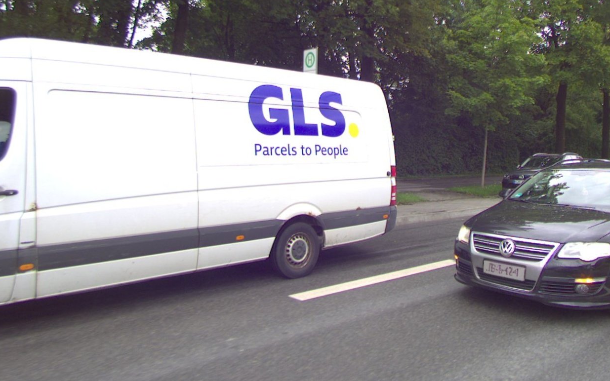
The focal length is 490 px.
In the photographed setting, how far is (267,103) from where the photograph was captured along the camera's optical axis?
5903 mm

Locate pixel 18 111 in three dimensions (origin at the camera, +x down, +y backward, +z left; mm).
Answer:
(-693, -4504, 2601)

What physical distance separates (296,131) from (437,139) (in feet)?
73.6

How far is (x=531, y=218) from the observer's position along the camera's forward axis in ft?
15.8

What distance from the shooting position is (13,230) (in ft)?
14.0

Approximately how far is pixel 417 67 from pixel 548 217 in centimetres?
1791

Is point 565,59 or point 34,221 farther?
point 565,59

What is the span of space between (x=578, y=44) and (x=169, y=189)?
2241cm

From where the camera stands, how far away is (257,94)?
5827 millimetres

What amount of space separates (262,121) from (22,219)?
2.66 metres

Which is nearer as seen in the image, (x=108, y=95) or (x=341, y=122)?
(x=108, y=95)

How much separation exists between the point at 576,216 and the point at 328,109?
3192mm

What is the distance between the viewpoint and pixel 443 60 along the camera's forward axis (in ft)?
64.8

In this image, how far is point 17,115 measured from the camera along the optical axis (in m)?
4.54

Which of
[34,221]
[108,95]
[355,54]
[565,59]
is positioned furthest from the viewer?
[565,59]

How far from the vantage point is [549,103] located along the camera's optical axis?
40.5 metres

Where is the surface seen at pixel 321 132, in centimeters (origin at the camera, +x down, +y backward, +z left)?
(-73, -638, -22)

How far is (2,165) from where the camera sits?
414 cm

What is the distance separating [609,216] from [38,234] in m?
5.30

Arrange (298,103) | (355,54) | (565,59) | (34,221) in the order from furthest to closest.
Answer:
(565,59)
(355,54)
(298,103)
(34,221)

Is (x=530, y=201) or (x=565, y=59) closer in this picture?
(x=530, y=201)

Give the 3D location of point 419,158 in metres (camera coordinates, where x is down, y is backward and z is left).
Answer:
(-1.69, -26.28, -6.23)

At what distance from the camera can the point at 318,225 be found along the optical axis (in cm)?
697
